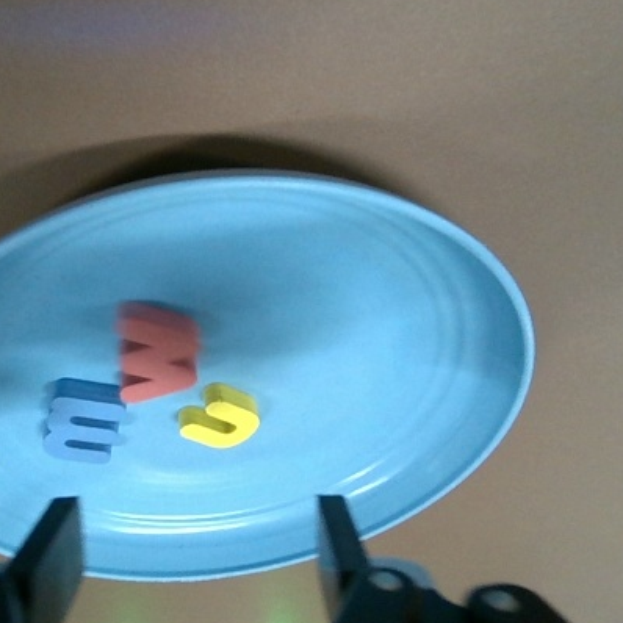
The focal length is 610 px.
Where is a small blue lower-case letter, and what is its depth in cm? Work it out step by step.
Position in the image: (88, 409)
Endpoints: (49, 415), (117, 427)
Size in pixels = sqrt((117 - 49)**2 + (427 - 415)**2) = 69 px
Real size ~ 2.3 cm
Depth = focal length * real size / size in pixels = 610 * 2.3 / 69 = 20.3 cm
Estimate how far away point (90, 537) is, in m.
0.242
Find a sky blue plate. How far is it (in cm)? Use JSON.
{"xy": [370, 323], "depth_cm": 19.3}
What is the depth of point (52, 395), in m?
0.198
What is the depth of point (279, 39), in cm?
13.3
